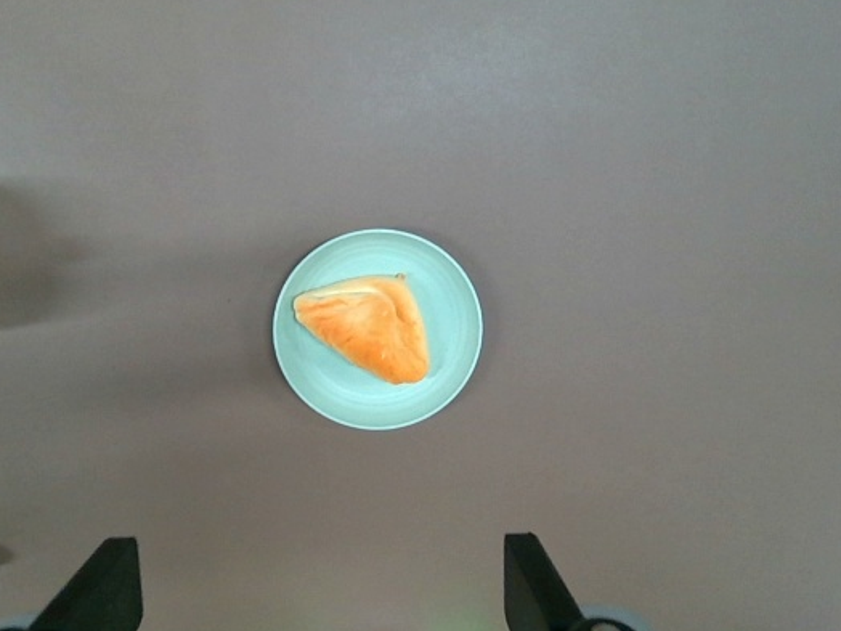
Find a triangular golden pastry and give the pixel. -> (363,328)
